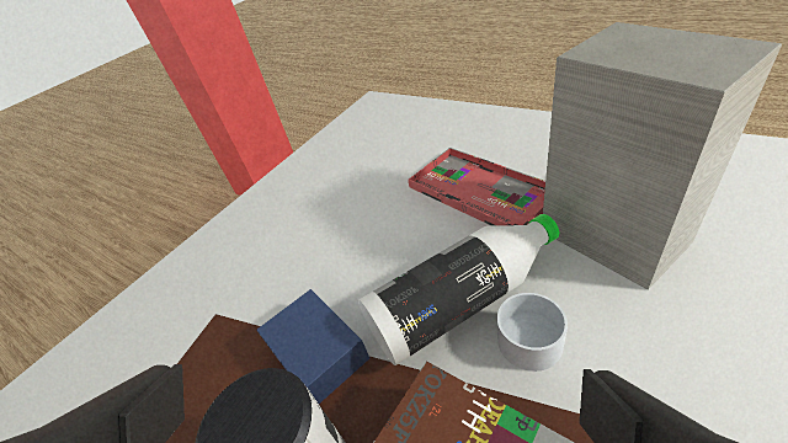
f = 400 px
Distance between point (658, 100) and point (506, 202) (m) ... 0.237 m
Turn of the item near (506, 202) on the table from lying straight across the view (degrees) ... 45°
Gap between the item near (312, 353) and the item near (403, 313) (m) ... 0.014 m
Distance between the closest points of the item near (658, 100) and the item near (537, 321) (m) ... 0.093 m
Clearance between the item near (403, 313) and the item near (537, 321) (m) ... 0.011 m
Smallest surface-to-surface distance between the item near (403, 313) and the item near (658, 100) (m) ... 0.016 m
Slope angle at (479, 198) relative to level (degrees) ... 0°
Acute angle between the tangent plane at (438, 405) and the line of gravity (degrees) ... 90°
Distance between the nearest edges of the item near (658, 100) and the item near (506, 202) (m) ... 0.013 m
